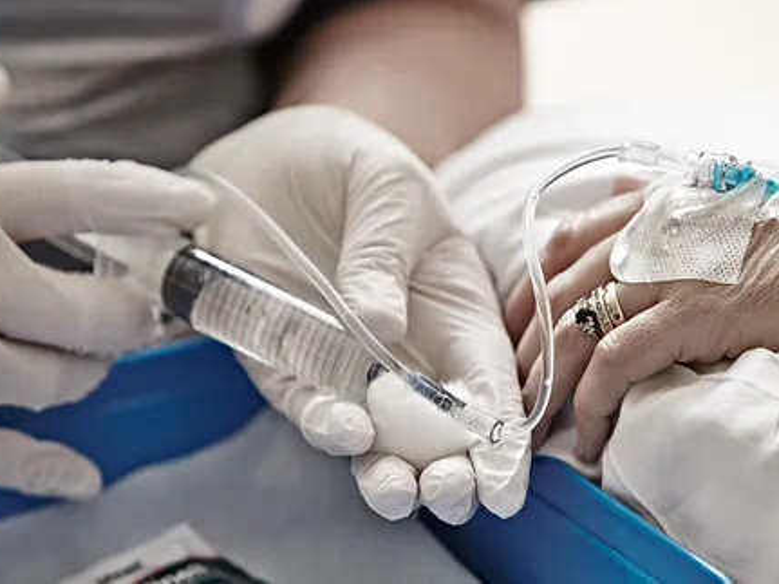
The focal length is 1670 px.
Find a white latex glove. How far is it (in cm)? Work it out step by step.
Pixel: (389, 295)
Opposite edges: (281, 111), (501, 516)
Size in the image = sqrt((501 - 281)^2 + (516 - 111)^2) = 461 px
True size: about 15.3 cm
Distance = focal length * true size / size in the image = 1670 * 15.3 / 461 = 55.4 cm
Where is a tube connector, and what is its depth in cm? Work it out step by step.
Pixel: (689, 165)
Opposite edges: (617, 150), (750, 178)
Size in the image = sqrt((750 - 617)^2 + (178 - 150)^2) = 136 px
True size: about 4.2 cm
Distance = focal length * true size / size in the image = 1670 * 4.2 / 136 = 51.6 cm
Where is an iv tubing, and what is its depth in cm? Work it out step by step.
Pixel: (626, 156)
Opposite edges: (506, 434), (669, 152)
Size in the image = sqrt((669 - 506)^2 + (434 - 152)^2) = 326 px
True size: about 10.1 cm
Distance = focal length * true size / size in the image = 1670 * 10.1 / 326 = 51.7 cm
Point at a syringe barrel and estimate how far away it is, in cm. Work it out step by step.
Pixel: (262, 320)
Opposite edges: (165, 270), (366, 376)
Size in the image = sqrt((366 - 165)^2 + (376 - 270)^2) = 227 px
True size: about 7.4 cm
Distance = focal length * true size / size in the image = 1670 * 7.4 / 227 = 54.4 cm
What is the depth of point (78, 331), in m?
0.56
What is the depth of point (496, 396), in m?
0.52
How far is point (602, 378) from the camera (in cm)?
50.5
